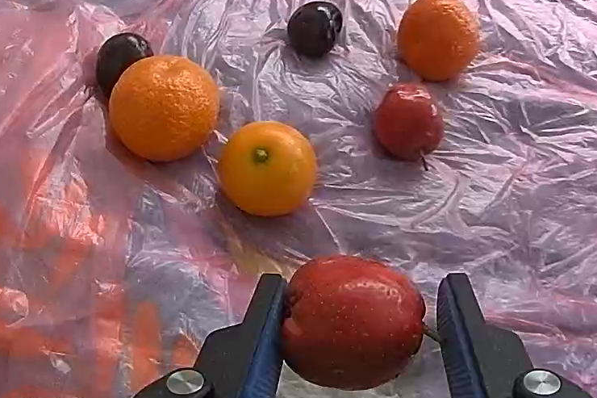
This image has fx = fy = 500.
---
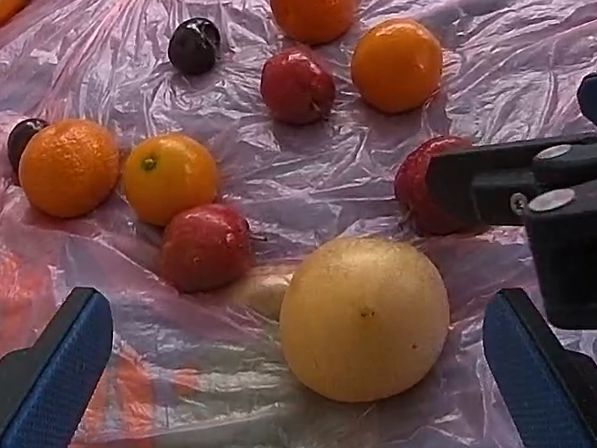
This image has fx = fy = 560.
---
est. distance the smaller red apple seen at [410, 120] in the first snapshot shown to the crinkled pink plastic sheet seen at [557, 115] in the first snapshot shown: 0.104 metres
